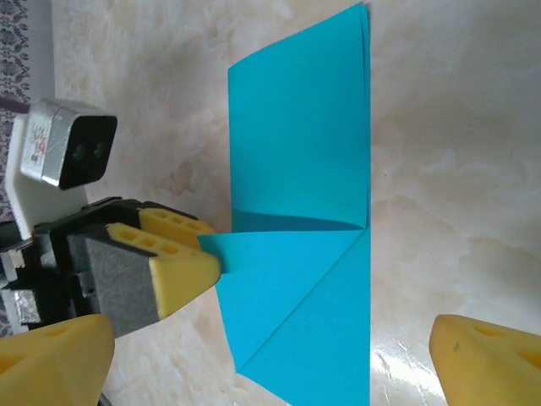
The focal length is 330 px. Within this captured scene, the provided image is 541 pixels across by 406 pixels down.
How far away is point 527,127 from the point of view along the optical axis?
10.1 cm

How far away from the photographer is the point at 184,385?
275mm

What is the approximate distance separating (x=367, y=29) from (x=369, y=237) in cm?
8.9

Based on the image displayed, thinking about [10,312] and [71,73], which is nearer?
[10,312]

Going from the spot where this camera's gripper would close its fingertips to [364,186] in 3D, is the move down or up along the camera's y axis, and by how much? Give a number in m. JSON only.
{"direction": "up", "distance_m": 0.044}

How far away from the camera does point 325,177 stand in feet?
0.525

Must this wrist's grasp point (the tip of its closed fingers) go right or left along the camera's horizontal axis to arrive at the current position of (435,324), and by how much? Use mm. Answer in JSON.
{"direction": "right", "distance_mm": 46}

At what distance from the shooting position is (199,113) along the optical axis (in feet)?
0.799

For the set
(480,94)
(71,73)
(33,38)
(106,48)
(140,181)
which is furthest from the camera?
(33,38)

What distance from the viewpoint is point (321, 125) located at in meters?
0.160

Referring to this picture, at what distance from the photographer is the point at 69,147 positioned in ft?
0.559

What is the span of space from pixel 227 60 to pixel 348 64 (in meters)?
0.098

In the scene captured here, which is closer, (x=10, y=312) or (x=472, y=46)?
(x=472, y=46)

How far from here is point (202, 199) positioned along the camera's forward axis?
24.4 cm

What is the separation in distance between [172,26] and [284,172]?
0.600ft

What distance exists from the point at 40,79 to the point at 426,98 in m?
0.810

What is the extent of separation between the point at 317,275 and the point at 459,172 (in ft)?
0.259

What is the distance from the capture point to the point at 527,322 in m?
0.103

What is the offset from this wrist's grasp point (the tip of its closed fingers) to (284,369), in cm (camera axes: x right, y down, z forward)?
(0.7, 5.5, 9.1)

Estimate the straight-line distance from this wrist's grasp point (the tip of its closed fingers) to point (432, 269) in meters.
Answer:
0.069

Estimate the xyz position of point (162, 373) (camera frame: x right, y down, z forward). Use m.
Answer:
(-0.101, 0.155, 0.307)

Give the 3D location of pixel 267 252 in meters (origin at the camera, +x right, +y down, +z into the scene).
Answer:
(-0.002, 0.025, 0.179)

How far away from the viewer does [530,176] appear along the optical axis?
0.101 metres

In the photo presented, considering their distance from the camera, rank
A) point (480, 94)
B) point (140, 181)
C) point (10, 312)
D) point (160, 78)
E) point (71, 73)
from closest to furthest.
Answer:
point (480, 94) → point (10, 312) → point (160, 78) → point (140, 181) → point (71, 73)

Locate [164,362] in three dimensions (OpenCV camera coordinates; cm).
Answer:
(-9.8, 14.3, 30.3)

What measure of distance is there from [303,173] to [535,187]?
95 mm

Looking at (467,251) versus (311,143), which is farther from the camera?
(311,143)
